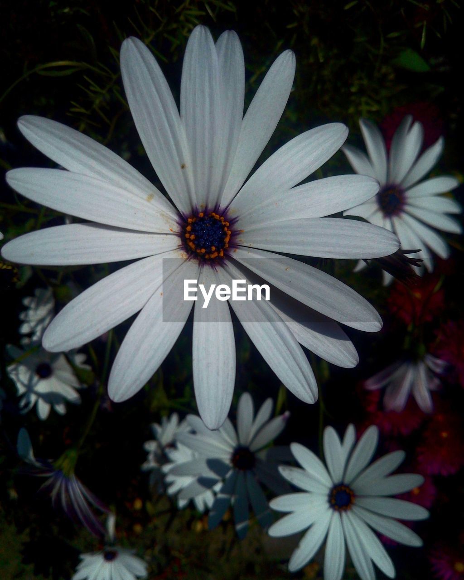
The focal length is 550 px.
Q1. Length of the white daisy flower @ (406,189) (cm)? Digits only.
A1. 5.8

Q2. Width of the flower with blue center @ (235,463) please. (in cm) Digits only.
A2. 5.0

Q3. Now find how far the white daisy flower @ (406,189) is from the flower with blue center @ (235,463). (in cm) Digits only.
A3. 12.0

